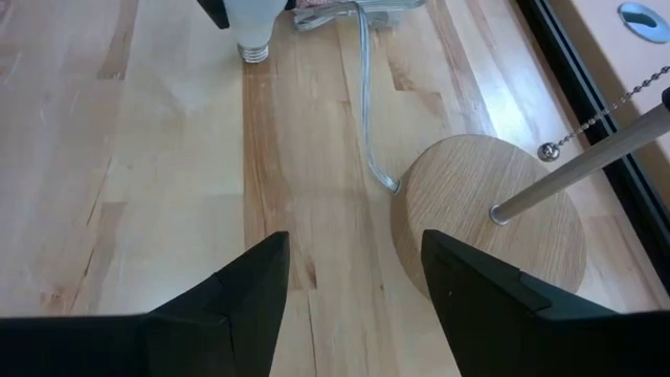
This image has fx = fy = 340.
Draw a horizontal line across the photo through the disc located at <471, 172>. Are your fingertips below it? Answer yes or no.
Yes.
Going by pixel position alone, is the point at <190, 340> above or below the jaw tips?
The point at <190, 340> appears below the jaw tips in the image.
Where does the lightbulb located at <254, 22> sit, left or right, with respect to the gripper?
Left, no doubt.
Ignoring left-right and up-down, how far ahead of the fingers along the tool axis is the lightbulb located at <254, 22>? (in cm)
17.1 centimeters more.
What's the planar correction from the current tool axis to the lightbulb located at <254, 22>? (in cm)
It's 6.6 centimeters left and 7.9 centimeters up in the gripper's frame.
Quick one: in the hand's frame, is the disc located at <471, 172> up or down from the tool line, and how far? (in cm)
The TCP, moving up or down in the end effector's frame to center on the disc located at <471, 172>, needs to go 2.4 centimeters down.
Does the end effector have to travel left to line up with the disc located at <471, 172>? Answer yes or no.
No.
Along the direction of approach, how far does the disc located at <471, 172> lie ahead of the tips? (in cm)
Around 14.4 centimeters forward.
